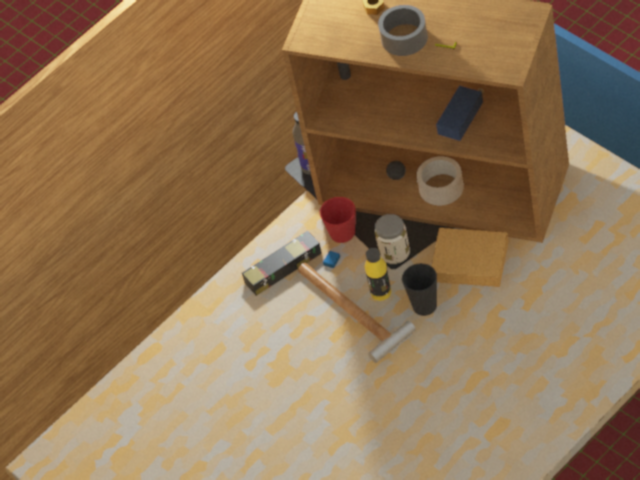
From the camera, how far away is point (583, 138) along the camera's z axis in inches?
222.14

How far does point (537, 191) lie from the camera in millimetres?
5358

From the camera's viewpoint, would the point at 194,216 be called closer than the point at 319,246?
No

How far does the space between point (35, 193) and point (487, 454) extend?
3.654ft

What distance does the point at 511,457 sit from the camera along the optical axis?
16.969ft

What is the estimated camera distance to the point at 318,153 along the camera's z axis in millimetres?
5538

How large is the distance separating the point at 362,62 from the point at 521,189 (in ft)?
1.861

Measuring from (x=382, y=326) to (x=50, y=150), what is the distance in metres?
0.788

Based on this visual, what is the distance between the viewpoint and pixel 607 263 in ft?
17.811

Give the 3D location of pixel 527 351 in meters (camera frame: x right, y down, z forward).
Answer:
(0.425, 0.228, 5.322)

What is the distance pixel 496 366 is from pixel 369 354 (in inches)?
10.36

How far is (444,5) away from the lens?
5248 millimetres

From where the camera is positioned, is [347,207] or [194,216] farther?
[194,216]

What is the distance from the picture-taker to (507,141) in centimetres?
533.0

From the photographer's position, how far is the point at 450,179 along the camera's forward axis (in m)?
5.609

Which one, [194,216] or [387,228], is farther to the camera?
[194,216]

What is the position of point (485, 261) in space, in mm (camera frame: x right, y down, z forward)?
(346, 45, 5433)
